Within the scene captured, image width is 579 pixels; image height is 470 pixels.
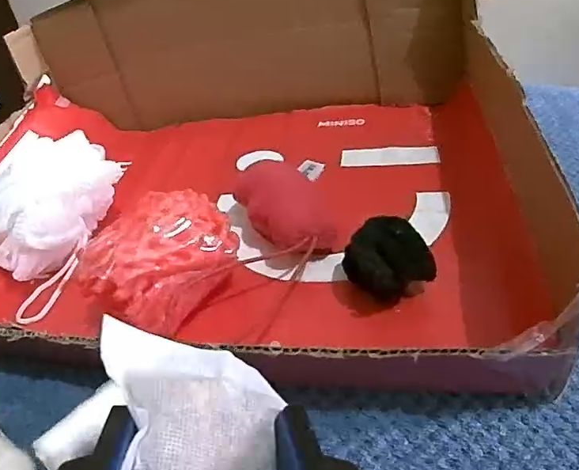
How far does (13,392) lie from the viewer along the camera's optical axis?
0.671ft

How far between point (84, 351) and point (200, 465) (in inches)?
3.62

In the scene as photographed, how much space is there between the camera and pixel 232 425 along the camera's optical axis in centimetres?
11.5

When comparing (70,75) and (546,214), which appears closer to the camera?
(546,214)

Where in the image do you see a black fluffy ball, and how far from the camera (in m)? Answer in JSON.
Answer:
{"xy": [385, 256], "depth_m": 0.191}

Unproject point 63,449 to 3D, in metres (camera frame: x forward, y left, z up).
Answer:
(0.143, 0.077, -0.074)

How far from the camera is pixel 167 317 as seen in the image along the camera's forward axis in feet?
0.647

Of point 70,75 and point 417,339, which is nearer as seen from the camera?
point 417,339

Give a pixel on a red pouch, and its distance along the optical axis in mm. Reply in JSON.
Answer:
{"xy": [282, 215], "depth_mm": 234}

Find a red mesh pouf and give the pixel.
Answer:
(158, 254)

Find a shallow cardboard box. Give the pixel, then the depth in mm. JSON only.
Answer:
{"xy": [362, 358], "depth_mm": 143}

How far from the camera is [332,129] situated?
1.155 feet

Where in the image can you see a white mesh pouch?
(196, 443)

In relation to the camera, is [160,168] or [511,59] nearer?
[160,168]

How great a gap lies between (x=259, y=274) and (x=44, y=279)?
0.443ft

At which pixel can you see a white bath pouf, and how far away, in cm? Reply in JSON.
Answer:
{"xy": [46, 215], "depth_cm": 24.3}

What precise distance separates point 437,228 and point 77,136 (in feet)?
0.704

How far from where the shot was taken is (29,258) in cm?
24.8

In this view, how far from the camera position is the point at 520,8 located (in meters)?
1.064

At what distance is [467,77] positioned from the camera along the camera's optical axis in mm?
329

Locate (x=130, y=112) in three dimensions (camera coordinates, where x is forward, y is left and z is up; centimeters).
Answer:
(40.5, 13.6, 11.1)

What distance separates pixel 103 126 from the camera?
40.6 cm

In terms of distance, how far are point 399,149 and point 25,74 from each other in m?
0.308
